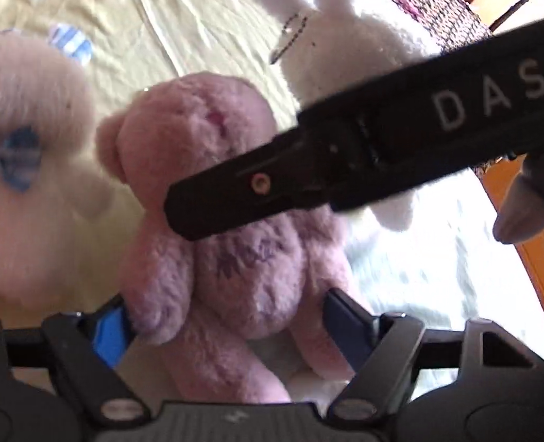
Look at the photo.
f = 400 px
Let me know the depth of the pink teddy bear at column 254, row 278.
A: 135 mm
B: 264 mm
A

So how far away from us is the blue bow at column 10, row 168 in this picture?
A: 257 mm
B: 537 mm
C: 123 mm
C

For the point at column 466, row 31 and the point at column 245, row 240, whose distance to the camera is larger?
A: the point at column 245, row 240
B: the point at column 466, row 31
B

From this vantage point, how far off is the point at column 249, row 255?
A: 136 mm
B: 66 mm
A

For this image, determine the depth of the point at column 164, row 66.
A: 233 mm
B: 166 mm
A

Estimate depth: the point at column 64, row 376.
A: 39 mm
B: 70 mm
B

